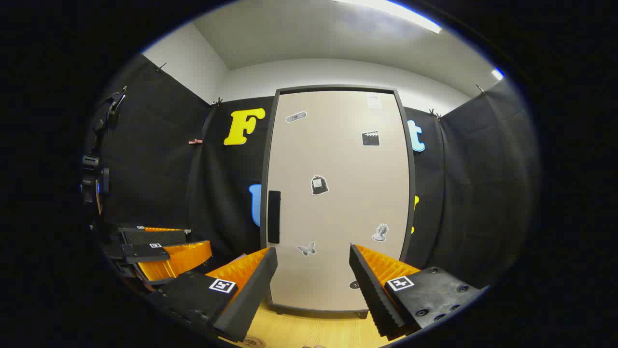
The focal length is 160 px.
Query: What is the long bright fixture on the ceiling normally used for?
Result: Lighting the room
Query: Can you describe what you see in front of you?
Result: A tall beige panel with a dark frame stands in front of me, with several small stickers on it and a black vertical strip on its left side. Black fabric hangs around it with colourful letters, below white walls and a lit ceiling. Black and orange gripper parts reach in from the bottom of the view.
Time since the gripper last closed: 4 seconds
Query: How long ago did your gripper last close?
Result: 4 seconds ago
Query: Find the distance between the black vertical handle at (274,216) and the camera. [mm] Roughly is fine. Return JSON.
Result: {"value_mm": 360}
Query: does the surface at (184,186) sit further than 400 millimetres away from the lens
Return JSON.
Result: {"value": true}
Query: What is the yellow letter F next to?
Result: The yellow letter F is on the black backdrop, next to the upper left side of the tall beige panel.
